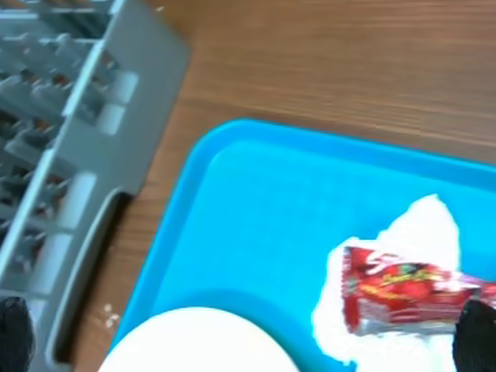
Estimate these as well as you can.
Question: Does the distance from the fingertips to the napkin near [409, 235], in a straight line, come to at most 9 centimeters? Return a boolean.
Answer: False

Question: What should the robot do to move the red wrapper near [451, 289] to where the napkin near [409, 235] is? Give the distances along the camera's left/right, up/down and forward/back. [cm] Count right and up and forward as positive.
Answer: (-1.6, +2.9, +2.5)

